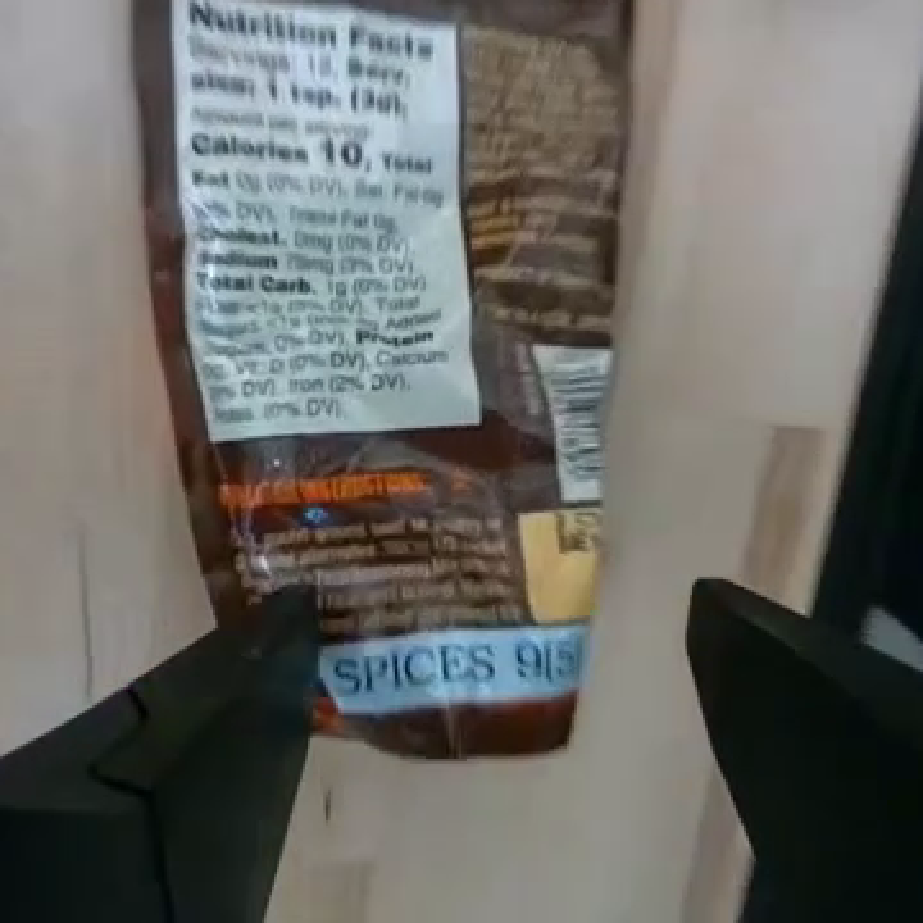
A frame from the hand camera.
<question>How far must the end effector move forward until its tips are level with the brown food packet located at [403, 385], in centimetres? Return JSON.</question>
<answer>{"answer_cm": 1.3}</answer>
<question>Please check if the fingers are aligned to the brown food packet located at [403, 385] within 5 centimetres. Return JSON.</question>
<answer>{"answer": true}</answer>
